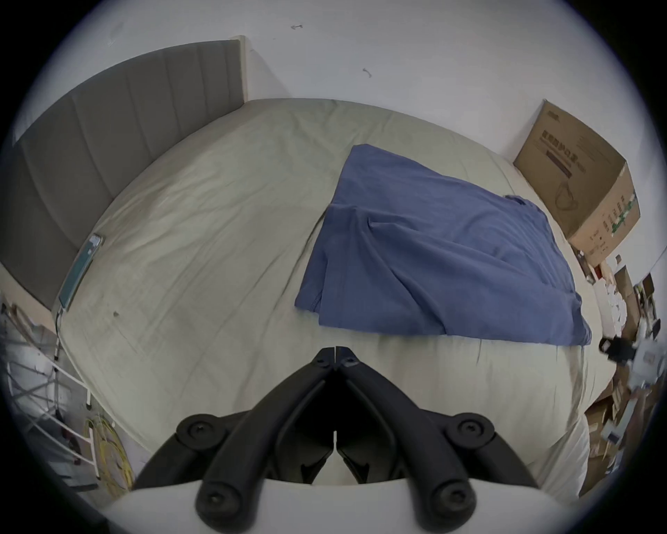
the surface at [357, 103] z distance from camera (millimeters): 705
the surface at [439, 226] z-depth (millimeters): 273
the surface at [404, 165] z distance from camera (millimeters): 367
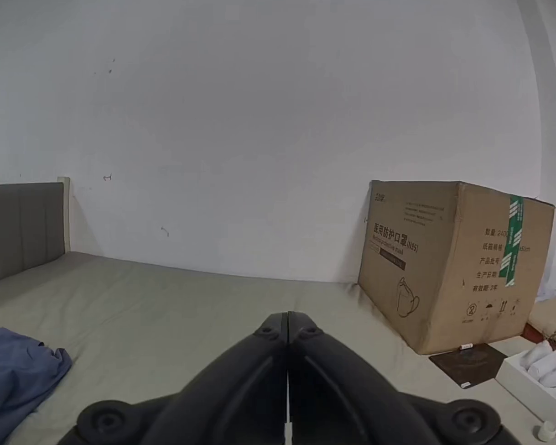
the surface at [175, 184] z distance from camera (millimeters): 1100
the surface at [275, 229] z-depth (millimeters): 1152
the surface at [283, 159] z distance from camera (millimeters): 1109
